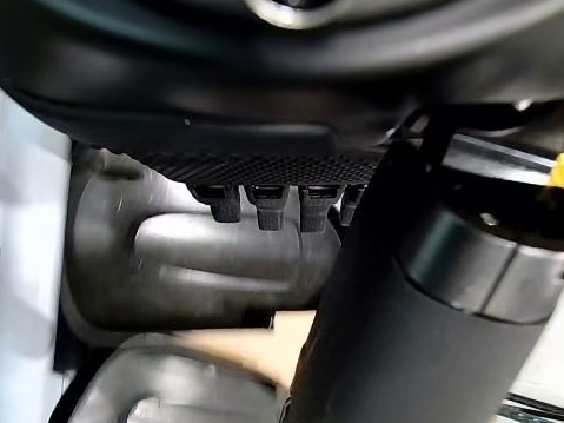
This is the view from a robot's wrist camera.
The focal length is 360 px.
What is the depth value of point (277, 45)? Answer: 1.9 in
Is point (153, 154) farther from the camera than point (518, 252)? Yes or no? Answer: yes
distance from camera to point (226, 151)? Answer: 2.8 in
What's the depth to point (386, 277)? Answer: 2.6 in
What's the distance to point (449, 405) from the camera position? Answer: 2.6 in
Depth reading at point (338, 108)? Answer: 2.1 in
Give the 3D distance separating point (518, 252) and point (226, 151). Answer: 2.1 in
